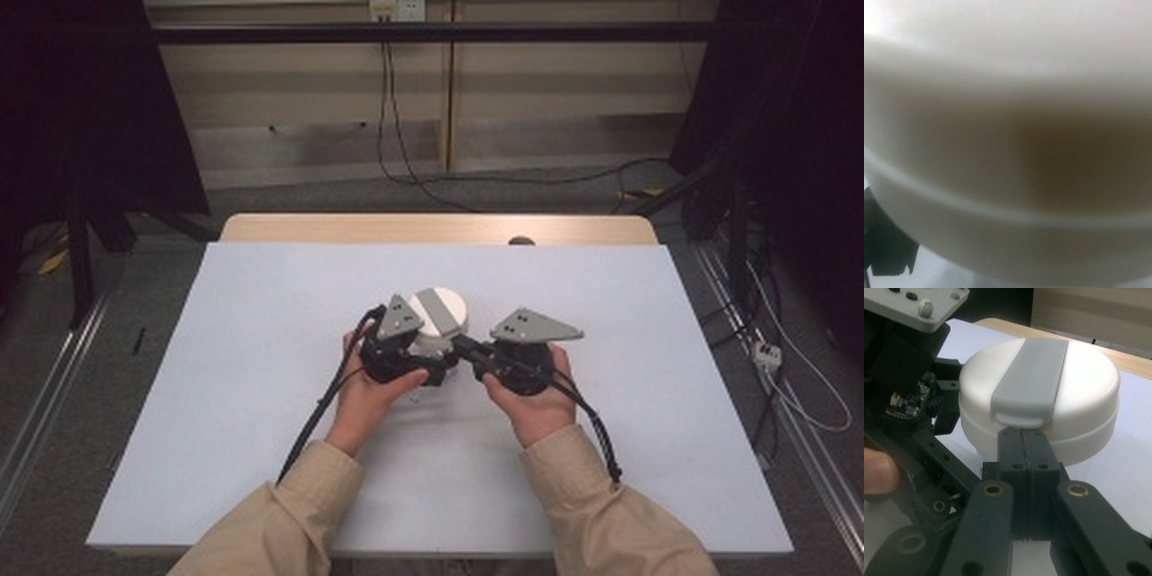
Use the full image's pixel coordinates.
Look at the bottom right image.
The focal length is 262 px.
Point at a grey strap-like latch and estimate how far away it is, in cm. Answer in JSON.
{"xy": [1031, 381], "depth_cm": 9.8}
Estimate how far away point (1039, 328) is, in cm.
161.1
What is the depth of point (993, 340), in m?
0.446
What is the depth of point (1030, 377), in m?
0.100
